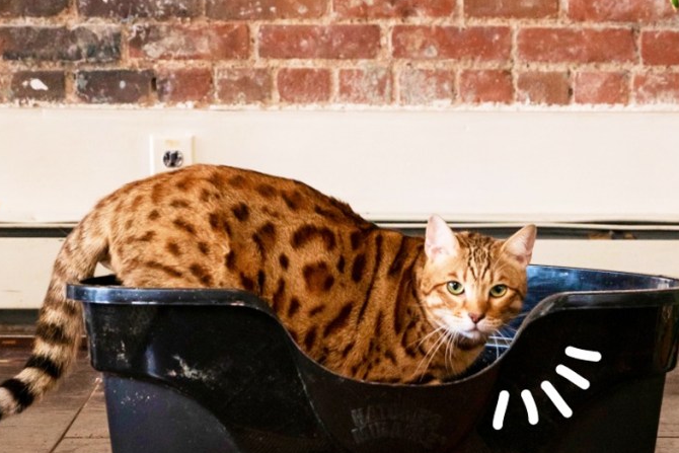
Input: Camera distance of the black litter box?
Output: approx. 1.51 metres
